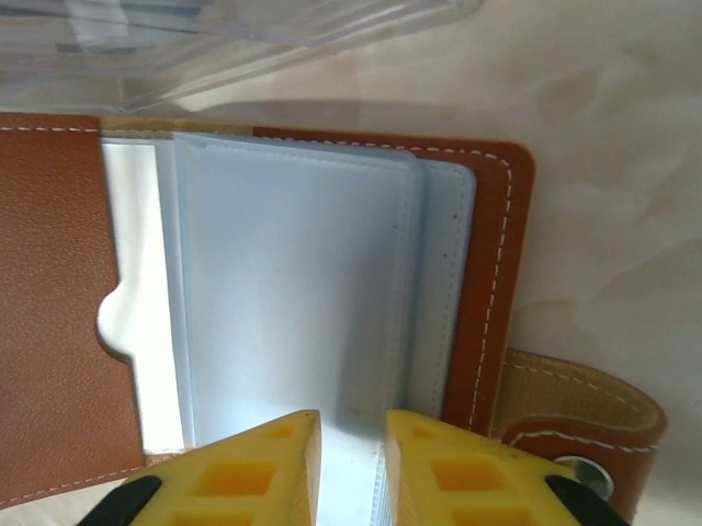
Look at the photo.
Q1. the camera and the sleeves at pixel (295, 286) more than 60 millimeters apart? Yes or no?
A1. Yes

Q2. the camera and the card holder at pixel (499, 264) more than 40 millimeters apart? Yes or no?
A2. Yes

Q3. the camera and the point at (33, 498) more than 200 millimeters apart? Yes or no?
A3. No

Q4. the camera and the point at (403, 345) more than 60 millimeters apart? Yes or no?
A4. Yes

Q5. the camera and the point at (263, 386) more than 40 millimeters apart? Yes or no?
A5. Yes

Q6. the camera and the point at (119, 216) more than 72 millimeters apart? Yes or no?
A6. Yes

